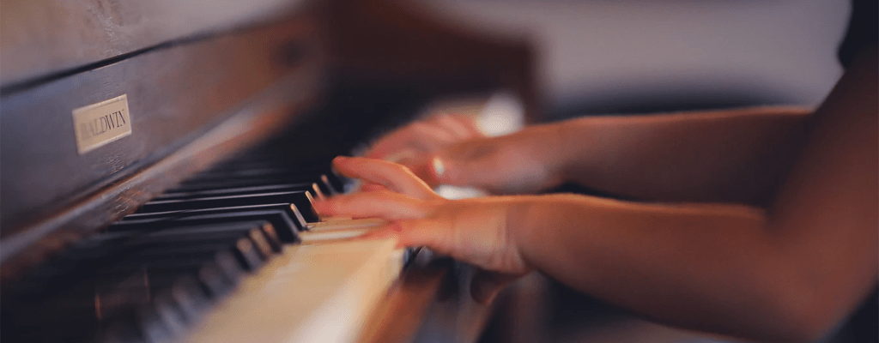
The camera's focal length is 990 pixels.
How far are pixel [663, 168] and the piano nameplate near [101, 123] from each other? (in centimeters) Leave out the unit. 41.2
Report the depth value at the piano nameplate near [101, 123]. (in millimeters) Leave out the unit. 505
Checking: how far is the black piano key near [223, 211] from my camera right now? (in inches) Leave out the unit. 19.6
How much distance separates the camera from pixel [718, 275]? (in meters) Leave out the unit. 0.503
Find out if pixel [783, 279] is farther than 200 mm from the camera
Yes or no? Yes
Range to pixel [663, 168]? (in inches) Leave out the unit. 29.0
